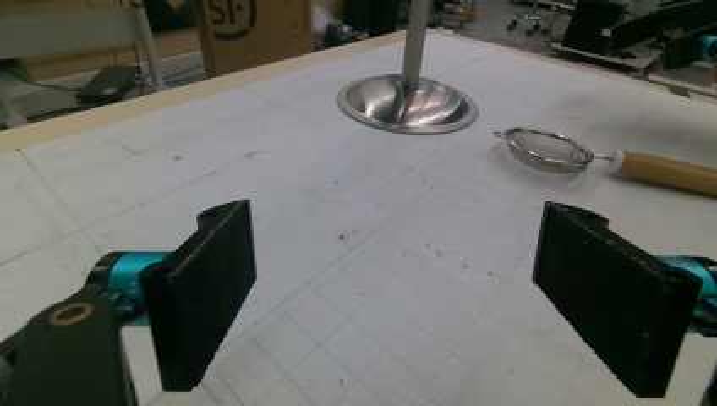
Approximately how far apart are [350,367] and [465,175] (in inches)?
7.17

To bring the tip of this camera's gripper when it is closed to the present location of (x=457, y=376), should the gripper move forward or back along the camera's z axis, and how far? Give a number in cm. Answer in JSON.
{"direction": "forward", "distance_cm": 4.8}

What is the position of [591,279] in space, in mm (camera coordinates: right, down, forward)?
(51, 17, 80)

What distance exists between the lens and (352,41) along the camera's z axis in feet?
7.434

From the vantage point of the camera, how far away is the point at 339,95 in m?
0.391

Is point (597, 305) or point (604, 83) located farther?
point (604, 83)

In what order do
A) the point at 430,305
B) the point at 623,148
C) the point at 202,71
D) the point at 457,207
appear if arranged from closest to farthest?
1. the point at 430,305
2. the point at 457,207
3. the point at 623,148
4. the point at 202,71

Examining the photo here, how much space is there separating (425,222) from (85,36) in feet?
6.171

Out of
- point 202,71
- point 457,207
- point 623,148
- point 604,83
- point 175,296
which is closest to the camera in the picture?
point 175,296

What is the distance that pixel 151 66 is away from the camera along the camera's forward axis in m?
1.694

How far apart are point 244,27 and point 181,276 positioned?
74.11 inches

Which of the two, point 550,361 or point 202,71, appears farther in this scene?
point 202,71

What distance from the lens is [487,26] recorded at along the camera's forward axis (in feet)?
10.862

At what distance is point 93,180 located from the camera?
0.847 ft

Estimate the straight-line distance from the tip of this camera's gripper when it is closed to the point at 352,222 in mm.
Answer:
126

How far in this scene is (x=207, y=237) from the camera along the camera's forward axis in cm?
7.8

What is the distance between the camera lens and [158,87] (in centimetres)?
174.8

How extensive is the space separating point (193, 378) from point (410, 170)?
240 mm

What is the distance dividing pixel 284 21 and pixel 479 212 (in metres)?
1.805

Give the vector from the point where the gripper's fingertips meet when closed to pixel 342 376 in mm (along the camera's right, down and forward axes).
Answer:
(-17, 67, 45)

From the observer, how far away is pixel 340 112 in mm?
368

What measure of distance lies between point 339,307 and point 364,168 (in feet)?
0.433

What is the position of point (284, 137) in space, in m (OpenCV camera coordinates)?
(-0.065, -0.057, 0.320)

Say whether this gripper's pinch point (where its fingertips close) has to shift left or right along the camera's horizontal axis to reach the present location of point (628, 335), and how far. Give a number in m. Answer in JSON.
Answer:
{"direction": "right", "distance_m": 0.042}

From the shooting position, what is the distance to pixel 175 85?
197.5cm

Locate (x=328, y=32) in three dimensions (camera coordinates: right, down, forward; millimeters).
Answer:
(-194, -1100, 2366)
